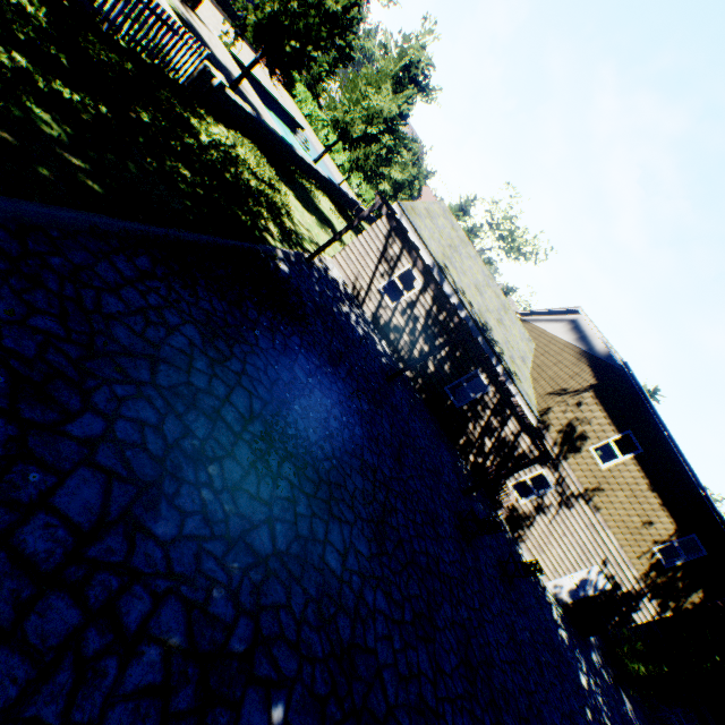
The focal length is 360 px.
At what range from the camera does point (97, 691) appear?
2.50m

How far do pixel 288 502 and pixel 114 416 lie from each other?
8.16ft

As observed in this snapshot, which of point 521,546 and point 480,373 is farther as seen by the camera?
point 521,546

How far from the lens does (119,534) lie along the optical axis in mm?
3123

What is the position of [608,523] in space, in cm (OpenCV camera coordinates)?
(1013, 664, 1491)

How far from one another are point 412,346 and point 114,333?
11.9 metres

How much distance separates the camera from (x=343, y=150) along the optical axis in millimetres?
21312

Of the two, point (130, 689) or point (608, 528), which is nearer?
point (130, 689)

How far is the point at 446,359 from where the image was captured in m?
14.9

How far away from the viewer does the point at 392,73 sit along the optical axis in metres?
19.1

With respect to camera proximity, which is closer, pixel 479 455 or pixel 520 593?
pixel 520 593

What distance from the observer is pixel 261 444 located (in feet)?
17.3

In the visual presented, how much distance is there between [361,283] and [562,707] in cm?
1450

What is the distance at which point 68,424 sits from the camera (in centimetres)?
325

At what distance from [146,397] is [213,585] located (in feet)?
6.91

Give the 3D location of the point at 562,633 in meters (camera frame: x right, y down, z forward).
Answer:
(7.56, 10.26, 13.71)

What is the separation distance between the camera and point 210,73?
10.9 m

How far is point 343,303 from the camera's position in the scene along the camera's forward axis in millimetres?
13070

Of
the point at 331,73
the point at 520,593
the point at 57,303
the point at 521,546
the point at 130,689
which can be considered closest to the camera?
the point at 130,689

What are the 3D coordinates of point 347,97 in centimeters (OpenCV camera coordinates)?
(-81, -1397, 1914)

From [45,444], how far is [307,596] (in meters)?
3.28

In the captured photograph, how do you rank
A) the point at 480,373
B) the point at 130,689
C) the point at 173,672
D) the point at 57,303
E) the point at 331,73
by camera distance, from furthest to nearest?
the point at 331,73, the point at 480,373, the point at 57,303, the point at 173,672, the point at 130,689

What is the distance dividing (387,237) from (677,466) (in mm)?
14194
